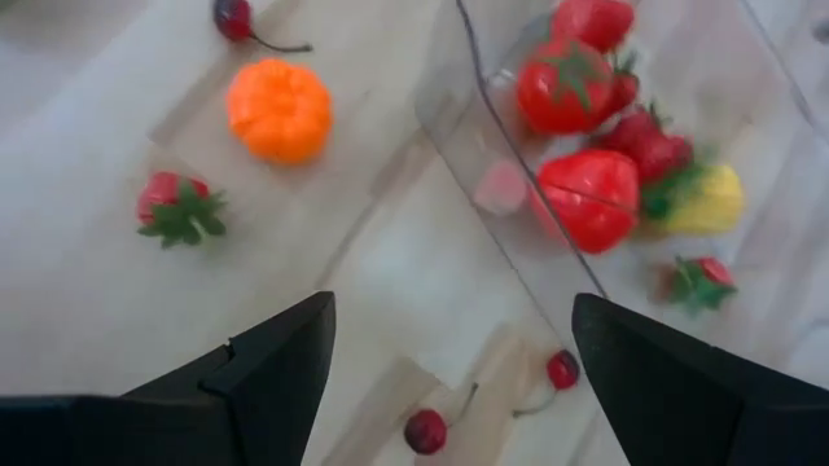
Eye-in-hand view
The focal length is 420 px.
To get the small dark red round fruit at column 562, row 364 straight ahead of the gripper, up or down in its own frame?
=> It's down.
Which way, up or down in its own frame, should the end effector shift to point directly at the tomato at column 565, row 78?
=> It's up.
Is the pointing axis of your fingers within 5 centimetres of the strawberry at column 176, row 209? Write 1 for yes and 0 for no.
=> 0
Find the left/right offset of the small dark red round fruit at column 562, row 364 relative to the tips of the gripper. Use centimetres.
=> That's 8 centimetres right.
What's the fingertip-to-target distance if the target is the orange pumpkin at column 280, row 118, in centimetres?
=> I'd put it at 14 centimetres.
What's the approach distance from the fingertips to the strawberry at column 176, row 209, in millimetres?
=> 90 millimetres or so.
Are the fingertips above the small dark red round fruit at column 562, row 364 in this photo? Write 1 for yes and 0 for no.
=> 1.
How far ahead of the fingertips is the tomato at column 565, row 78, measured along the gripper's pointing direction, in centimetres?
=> Still 15 centimetres.
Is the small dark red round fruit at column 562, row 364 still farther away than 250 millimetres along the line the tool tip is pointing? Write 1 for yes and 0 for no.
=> 0
